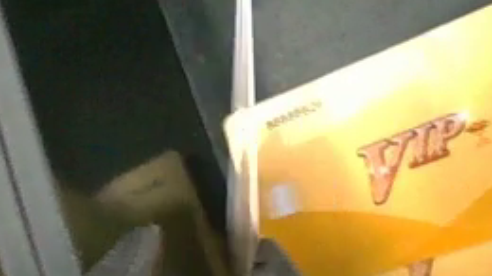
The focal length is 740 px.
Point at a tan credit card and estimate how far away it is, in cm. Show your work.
Location: (436, 148)
Opposite edges: (368, 59), (450, 252)
Size in the image = √((450 - 368)² + (252 - 59)²) = 210 px
Physical size ≈ 5.3 cm
Distance from the camera = focal length × physical size / size in the image = 740 × 5.3 / 210 = 18.7 cm
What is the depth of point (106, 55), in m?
0.191
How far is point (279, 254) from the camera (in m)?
0.128
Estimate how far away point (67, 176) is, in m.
0.157
